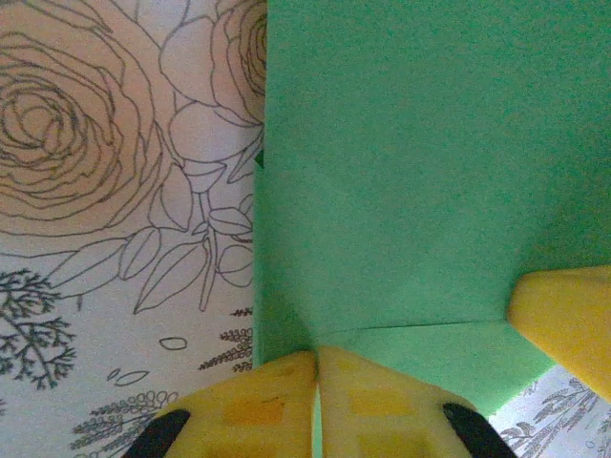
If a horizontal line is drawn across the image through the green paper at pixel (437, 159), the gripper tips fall below it.
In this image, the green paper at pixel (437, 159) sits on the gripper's right.
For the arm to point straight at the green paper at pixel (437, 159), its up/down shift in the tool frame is 4.8 cm up.
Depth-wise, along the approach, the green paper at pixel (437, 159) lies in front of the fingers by 1.9 cm.
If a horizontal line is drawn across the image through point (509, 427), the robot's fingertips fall above it.
